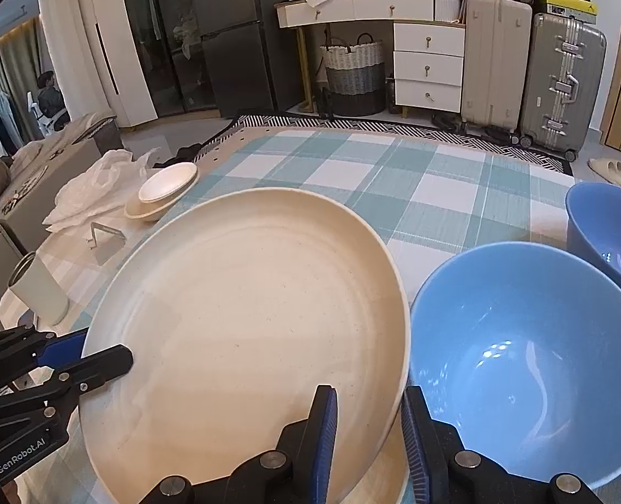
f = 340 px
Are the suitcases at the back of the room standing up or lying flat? The suitcases are standing upright.
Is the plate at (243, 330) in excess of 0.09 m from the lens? yep
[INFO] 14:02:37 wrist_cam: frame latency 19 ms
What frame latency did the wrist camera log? The logged frame latency was 19 ms.
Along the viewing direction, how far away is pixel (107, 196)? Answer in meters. I'd estimate 0.838 m.
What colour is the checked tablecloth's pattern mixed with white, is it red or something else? Teal
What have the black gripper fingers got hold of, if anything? They are holding a large cream-coloured plate by its rim.
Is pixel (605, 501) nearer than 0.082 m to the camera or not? nope
